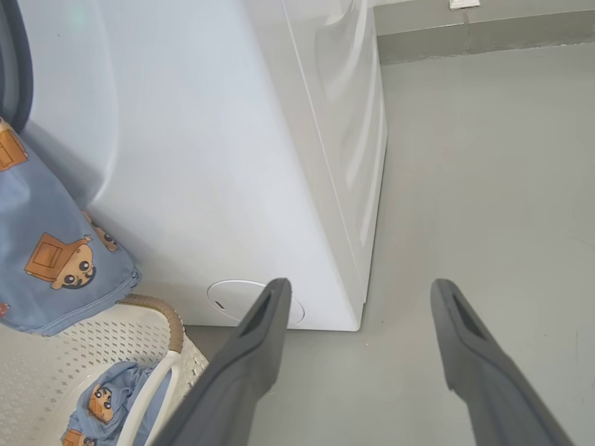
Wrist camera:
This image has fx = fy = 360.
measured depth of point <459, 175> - 52.7 centimetres
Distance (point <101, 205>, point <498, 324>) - 40.0 centimetres
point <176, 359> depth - 30.8 centimetres
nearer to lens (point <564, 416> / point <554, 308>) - point <564, 416>
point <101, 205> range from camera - 30.8 centimetres
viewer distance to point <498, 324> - 36.1 centimetres
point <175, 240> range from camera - 32.4 centimetres
